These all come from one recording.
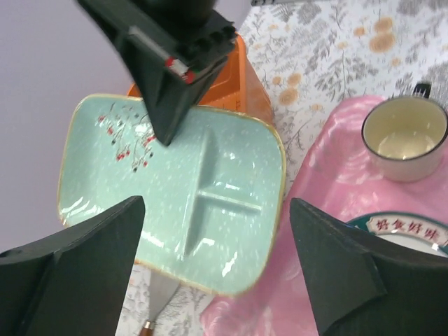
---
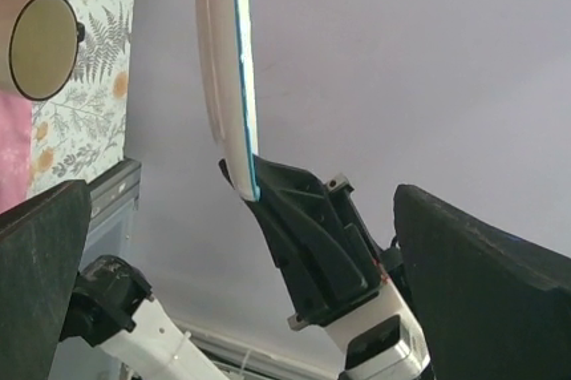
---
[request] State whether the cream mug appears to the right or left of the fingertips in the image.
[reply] Left.
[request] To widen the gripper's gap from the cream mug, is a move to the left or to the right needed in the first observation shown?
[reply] Left.
